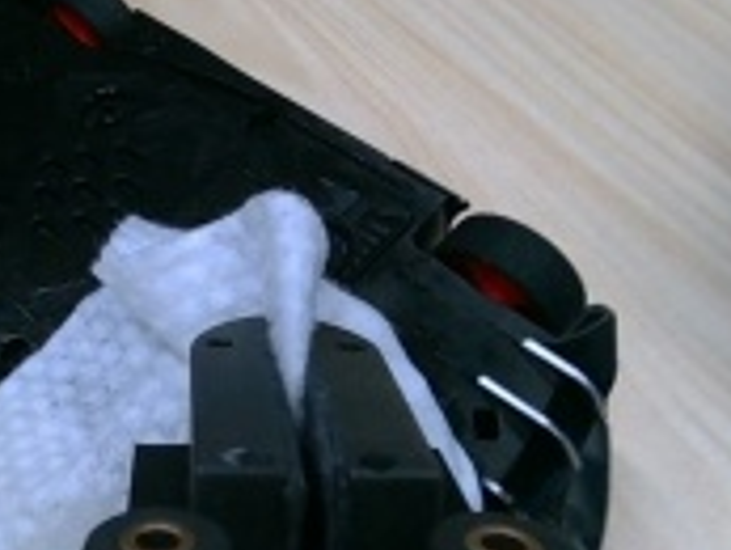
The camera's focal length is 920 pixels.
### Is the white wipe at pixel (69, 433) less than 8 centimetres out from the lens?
nope

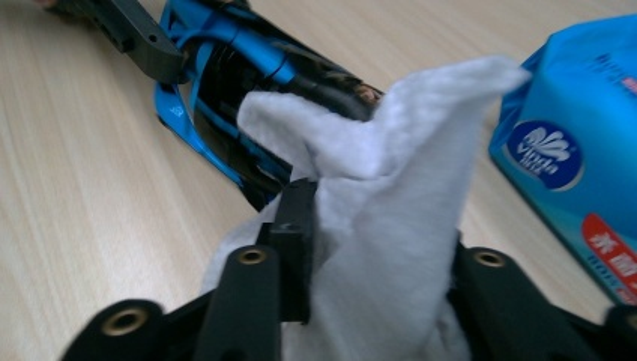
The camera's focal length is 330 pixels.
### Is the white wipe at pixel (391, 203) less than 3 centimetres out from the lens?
nope

